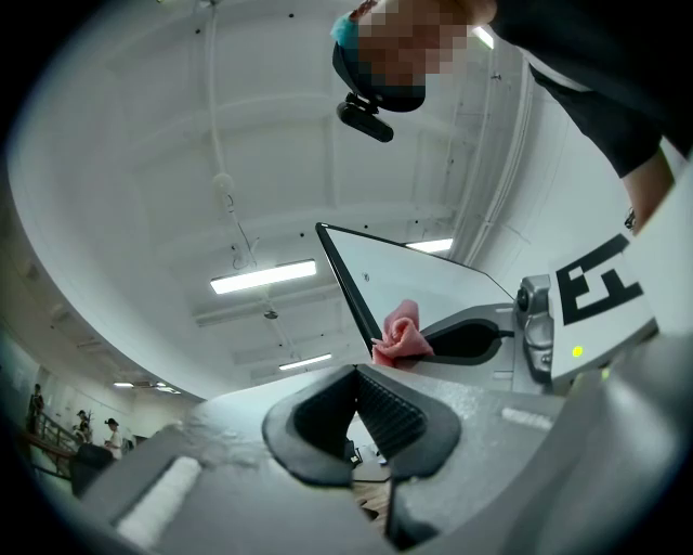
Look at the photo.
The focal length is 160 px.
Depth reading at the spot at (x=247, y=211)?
In this image, the depth of the spot at (x=247, y=211) is roughly 2.01 metres.
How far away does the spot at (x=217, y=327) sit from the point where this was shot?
From the lens, the spot at (x=217, y=327) is about 2.85 metres away.
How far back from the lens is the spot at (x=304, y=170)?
The camera is separated from the spot at (x=304, y=170) by 1.94 metres.
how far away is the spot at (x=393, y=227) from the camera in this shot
The z-distance from the camera to the spot at (x=393, y=227) is 2.95 metres.
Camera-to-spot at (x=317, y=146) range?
The image puts the spot at (x=317, y=146) at a depth of 1.79 metres.
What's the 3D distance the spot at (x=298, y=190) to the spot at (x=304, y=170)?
Straight-line distance, the spot at (x=298, y=190) to the spot at (x=304, y=170): 0.28 metres.
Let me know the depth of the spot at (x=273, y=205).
Seen from the camera, the spot at (x=273, y=205) lies at a depth of 2.09 metres.
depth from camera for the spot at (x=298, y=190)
The camera is separated from the spot at (x=298, y=190) by 2.09 metres.
